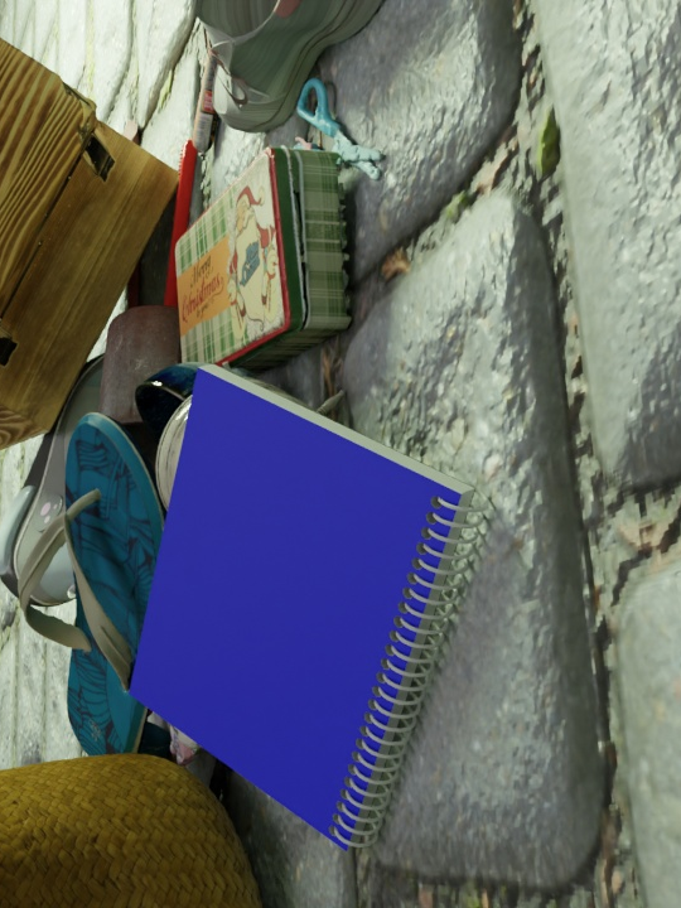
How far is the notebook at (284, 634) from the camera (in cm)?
60.7
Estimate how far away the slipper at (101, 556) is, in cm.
81.6
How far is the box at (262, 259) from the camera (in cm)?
77.0
